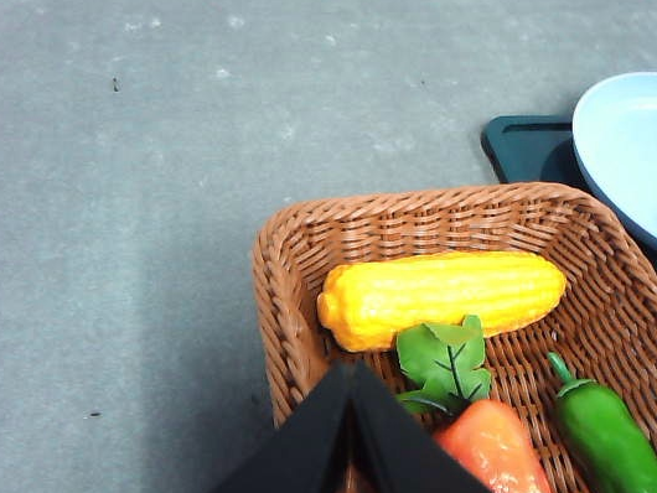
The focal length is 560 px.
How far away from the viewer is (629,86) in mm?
448

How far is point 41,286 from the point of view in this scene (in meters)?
0.317

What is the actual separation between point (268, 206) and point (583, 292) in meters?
0.197

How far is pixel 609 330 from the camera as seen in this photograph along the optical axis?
289 millimetres

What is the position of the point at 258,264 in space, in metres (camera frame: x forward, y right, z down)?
(0.258, -0.032, 0.008)

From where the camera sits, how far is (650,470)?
237 mm

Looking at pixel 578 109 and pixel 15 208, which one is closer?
pixel 15 208

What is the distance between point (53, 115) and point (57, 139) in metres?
0.024

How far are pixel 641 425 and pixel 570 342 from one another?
5.4 centimetres

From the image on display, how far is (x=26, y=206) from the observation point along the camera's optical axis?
0.350m

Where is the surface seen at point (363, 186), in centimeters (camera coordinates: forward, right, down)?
(38.7, 2.4, -4.2)

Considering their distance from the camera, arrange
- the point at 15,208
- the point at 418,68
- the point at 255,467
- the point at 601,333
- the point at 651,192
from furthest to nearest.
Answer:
the point at 418,68 → the point at 651,192 → the point at 15,208 → the point at 601,333 → the point at 255,467

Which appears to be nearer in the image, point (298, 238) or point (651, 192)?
point (298, 238)

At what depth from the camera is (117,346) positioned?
300 millimetres

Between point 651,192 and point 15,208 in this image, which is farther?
point 651,192

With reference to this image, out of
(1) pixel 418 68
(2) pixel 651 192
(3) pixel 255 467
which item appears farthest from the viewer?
(1) pixel 418 68

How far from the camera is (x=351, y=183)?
38.8cm

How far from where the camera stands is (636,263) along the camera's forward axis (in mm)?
282

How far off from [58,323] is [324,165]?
19.2 centimetres

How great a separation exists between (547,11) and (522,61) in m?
0.102

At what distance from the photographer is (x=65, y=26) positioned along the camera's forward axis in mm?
464

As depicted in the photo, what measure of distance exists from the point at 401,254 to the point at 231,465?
13.6 cm

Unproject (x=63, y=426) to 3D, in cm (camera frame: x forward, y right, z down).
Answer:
(27.3, -12.4, 8.4)
